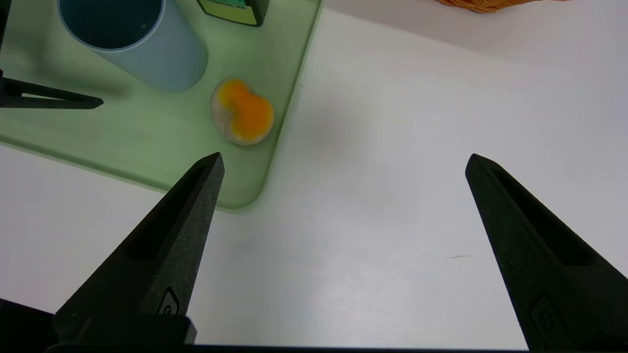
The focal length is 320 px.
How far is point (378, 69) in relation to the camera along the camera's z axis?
323mm

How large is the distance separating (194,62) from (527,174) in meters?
0.34

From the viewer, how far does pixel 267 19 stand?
32.2cm

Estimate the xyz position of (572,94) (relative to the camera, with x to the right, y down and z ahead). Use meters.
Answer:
(0.265, -0.087, 0.326)

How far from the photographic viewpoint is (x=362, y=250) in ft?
1.02

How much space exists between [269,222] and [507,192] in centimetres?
24.2

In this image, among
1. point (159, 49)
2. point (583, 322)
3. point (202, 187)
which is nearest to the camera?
point (583, 322)

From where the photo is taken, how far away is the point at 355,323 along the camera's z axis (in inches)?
12.05

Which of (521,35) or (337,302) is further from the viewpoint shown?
(521,35)

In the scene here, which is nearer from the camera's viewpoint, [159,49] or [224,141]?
[159,49]

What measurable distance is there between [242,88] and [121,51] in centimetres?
9.0

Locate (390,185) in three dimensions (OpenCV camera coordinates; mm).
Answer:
(73, 6, 316)

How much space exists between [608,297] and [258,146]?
281 mm

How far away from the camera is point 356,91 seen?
1.054 ft

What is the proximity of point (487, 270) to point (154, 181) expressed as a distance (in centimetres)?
33.9

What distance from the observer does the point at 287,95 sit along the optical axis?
1.042 ft

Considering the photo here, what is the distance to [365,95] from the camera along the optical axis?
1.054 ft

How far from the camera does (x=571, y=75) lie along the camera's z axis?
327 mm

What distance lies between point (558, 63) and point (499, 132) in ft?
0.32

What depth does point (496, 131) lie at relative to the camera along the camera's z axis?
321mm

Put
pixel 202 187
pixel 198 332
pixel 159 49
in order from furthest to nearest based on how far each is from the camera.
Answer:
pixel 198 332, pixel 159 49, pixel 202 187

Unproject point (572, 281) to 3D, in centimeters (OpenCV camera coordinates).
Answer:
(5.5, 2.2, 6.8)
